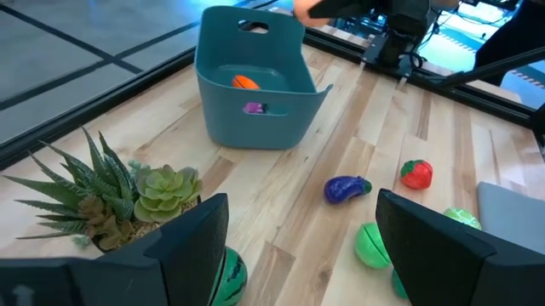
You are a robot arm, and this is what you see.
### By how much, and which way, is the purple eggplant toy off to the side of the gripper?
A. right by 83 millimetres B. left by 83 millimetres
A. right by 83 millimetres

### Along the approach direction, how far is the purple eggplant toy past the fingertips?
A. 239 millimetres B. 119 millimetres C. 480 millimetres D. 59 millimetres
A. 239 millimetres

